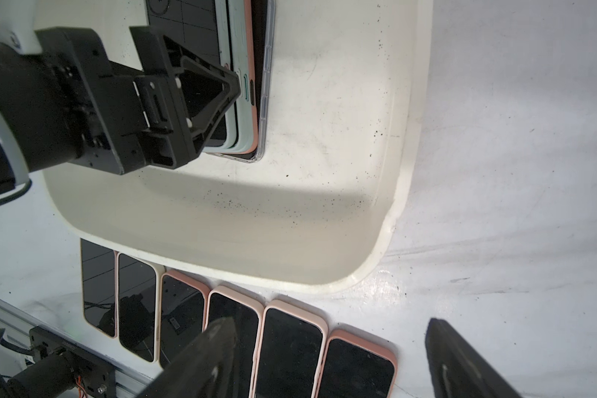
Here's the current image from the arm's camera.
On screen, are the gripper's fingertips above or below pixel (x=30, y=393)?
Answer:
above
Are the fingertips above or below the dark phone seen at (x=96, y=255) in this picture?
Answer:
below
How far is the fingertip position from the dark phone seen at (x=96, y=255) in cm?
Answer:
43.2
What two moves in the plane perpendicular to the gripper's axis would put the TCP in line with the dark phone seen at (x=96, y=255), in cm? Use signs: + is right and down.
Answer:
-34.2, 14.9
